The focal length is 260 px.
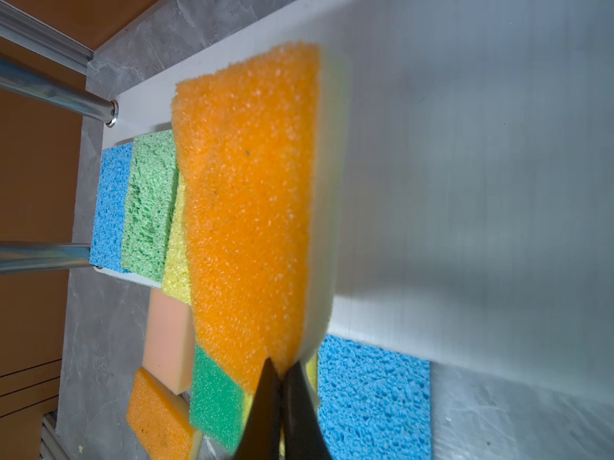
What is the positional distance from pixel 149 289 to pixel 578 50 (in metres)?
0.424

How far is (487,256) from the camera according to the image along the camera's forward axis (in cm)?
11.7

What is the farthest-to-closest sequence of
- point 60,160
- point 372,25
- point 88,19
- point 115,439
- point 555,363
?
1. point 60,160
2. point 88,19
3. point 115,439
4. point 372,25
5. point 555,363

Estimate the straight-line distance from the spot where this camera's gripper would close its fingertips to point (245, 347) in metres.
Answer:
0.016

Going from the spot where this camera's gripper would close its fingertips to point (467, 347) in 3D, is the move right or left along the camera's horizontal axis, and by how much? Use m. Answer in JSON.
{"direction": "right", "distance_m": 0.078}

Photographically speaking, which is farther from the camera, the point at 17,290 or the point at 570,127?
the point at 17,290

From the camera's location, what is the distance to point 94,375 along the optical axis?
0.406m

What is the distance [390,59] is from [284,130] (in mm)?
90

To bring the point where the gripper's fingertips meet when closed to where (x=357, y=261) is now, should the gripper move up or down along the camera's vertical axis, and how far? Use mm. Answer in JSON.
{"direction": "up", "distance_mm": 32}

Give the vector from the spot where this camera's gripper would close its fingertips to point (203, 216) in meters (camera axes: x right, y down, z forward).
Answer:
(-0.038, -0.054, 0.020)

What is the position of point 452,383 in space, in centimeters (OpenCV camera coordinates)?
(9.0, 9.1, 17.5)

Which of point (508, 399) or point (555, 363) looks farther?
point (508, 399)

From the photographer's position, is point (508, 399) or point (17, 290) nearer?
point (508, 399)

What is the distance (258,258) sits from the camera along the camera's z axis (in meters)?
0.097

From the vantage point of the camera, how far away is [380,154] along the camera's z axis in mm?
139

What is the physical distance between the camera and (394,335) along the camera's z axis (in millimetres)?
133

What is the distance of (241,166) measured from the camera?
0.099m

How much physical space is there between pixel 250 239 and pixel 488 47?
0.130m

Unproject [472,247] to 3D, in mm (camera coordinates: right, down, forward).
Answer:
(71, 7, 120)

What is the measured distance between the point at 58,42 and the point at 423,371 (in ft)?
2.577

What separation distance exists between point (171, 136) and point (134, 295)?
273 mm

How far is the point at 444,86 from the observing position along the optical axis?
127 millimetres

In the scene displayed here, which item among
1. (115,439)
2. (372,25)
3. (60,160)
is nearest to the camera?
(372,25)

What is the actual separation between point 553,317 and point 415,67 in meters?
0.116

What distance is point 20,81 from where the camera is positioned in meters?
0.212

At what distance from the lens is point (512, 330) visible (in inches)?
4.45

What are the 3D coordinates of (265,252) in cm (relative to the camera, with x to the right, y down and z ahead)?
(-1.6, 0.8, 9.5)
